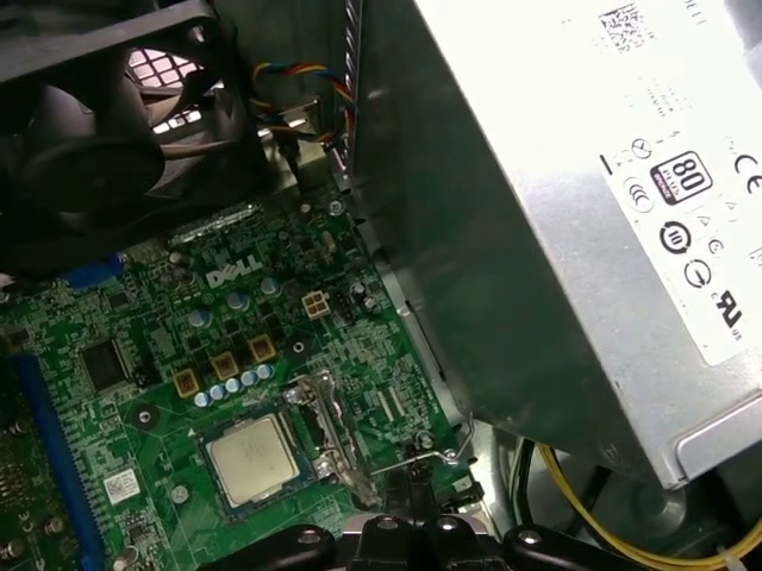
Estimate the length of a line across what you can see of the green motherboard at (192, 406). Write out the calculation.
True span ≈ 15.9 cm
Edges: (74, 462), (396, 313)
Apparent span = √((396 − 74)² + (462 − 313)²) = 355 px
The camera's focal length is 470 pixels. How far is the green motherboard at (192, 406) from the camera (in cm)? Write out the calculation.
Distance from the camera = focal length × true span ÷ apparent span = 470 × 15.9 ÷ 355 = 21.1 cm
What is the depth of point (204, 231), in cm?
22.8
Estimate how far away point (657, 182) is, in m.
0.095
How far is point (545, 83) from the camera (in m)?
0.097
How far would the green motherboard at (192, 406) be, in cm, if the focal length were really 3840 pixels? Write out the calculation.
Distance from the camera = focal length × true span ÷ apparent span = 3840 × 15.9 ÷ 355 = 172.0 cm
